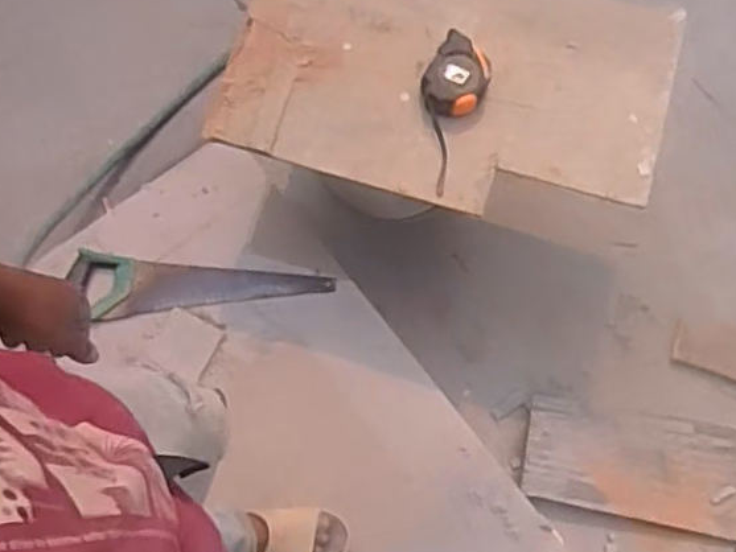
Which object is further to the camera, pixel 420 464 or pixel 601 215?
pixel 601 215

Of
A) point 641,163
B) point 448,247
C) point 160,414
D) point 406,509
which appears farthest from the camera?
point 448,247

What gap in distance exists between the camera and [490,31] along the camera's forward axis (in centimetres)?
120.8

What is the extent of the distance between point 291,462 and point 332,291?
28.7cm

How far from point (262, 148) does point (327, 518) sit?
1.828ft

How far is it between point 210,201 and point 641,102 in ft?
2.31

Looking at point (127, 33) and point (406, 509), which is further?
point (127, 33)

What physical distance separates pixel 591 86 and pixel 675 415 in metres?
0.59

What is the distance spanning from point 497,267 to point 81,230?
2.365 feet

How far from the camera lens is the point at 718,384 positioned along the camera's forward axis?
143.8 cm

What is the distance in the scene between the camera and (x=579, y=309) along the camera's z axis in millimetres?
1481

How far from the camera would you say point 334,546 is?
124.7 centimetres

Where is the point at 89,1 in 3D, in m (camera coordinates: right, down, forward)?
(-0.543, -0.534, 1.625)

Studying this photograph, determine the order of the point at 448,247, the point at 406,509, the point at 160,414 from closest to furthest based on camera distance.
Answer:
the point at 160,414, the point at 406,509, the point at 448,247

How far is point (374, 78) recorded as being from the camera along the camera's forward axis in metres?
1.18

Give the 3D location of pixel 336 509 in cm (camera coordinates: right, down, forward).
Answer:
(-4.9, 36.3, 130.3)

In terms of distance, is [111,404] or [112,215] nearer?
[111,404]

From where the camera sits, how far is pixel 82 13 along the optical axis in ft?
5.30

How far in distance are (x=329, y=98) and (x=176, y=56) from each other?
1.774 feet

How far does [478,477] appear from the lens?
1.31 m

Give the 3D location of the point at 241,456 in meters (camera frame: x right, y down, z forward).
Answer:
(-0.201, 0.286, 1.327)

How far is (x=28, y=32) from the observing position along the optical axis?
1599 millimetres

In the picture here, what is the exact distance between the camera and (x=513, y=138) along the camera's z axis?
115.7 centimetres
